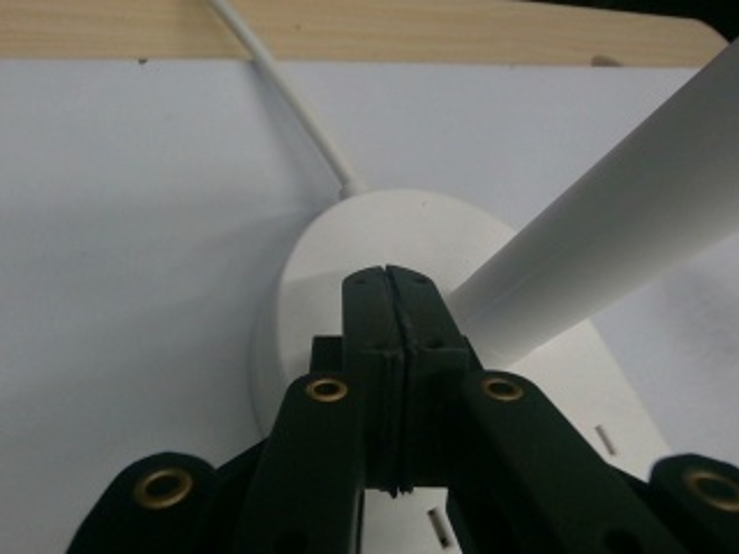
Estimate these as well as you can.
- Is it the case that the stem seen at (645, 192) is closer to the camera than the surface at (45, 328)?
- yes
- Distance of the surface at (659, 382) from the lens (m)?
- Roughly 0.20 m from the viewpoint.
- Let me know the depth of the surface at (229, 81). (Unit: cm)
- I'd estimate 19 cm.
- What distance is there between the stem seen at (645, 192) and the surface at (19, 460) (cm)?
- Straight line: 13 cm.
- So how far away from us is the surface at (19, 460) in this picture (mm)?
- Roughly 106 mm.
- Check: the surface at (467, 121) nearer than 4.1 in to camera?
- no
